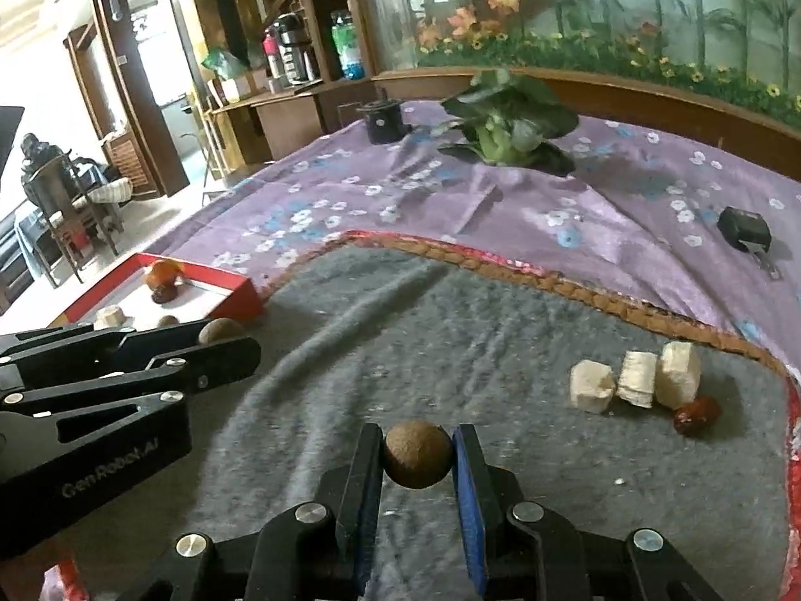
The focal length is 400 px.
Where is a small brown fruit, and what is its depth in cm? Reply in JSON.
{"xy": [418, 449], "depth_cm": 10.9}
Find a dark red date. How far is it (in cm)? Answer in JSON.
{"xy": [703, 412], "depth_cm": 16.2}
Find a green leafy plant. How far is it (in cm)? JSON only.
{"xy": [507, 117], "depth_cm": 37.5}
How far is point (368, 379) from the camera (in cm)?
23.5
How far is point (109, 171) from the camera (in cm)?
307.9
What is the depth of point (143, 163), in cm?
298.8
